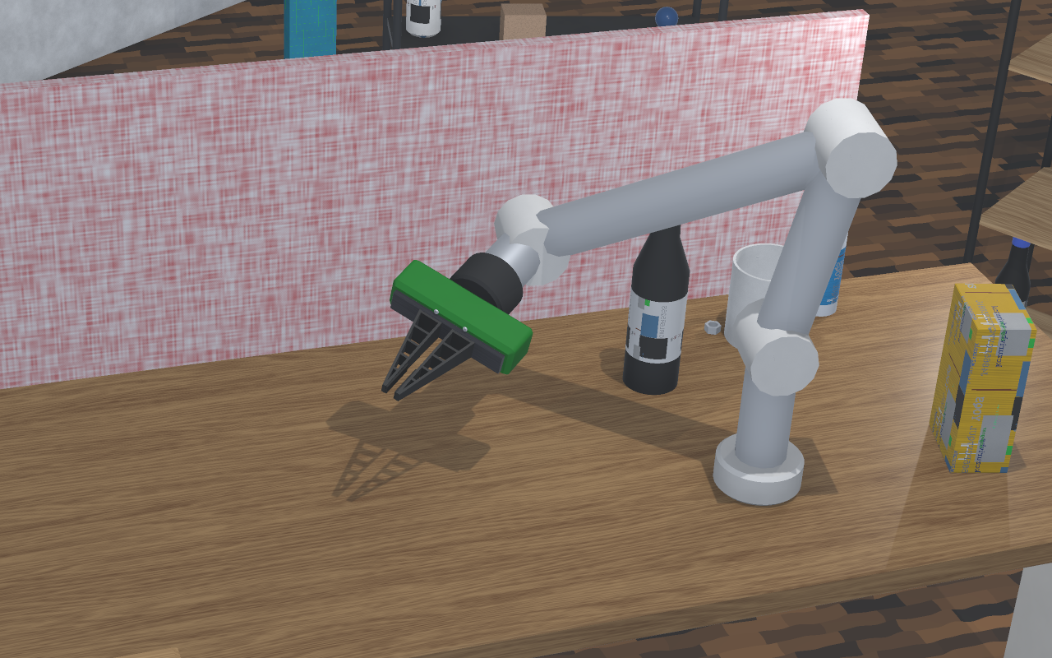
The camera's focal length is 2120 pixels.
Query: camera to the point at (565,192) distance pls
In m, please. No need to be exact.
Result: Its depth is about 2.7 metres.
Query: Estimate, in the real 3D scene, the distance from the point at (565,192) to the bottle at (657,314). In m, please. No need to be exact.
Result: roughly 0.5 metres
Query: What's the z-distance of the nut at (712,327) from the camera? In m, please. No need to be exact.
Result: 2.4 metres or so.
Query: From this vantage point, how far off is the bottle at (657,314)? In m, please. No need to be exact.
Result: Maybe 2.2 metres.
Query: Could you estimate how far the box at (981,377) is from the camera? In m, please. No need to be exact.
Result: Estimated at 2.1 metres.
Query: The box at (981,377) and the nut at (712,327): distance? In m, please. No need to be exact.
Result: Somewhere around 0.4 metres.
